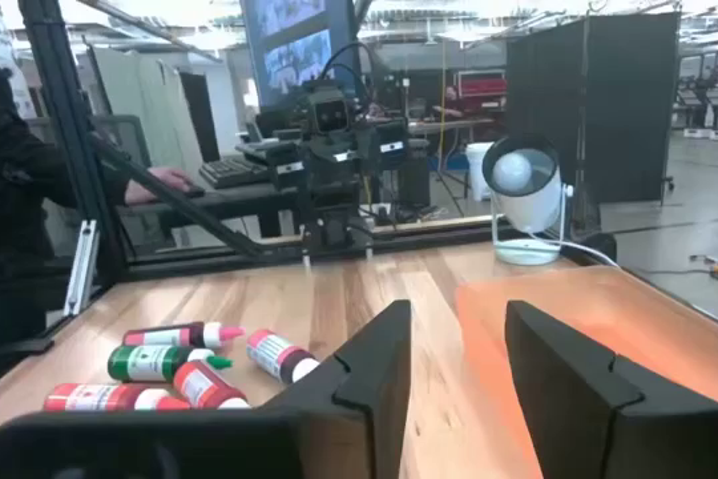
Hit the red bottle located at <201, 386> sideways toward the nearest side edge of the frame. Which way is that, right or left?
left
Suppose the photo fades out column by column, beginning on the right. Is the pink-tipped bottle located at <198, 334> gone before the middle of the picture?
no
